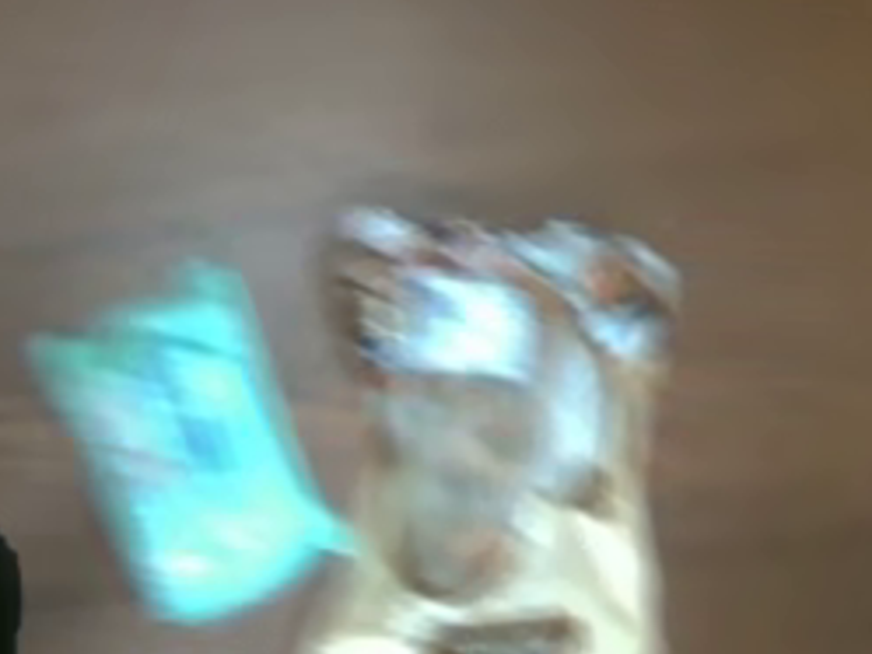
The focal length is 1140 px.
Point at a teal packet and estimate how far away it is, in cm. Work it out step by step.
Location: (159, 379)
Endpoints: (129, 306), (267, 597)
Size in pixels = √((267 - 129)² + (597 - 306)²) = 322 px
Real size ≈ 13.0 cm
Depth = focal length × real size / size in pixels = 1140 × 13.0 / 322 = 46.0 cm
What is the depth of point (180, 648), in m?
0.455
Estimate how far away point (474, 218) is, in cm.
53.1
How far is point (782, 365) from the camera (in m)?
0.570
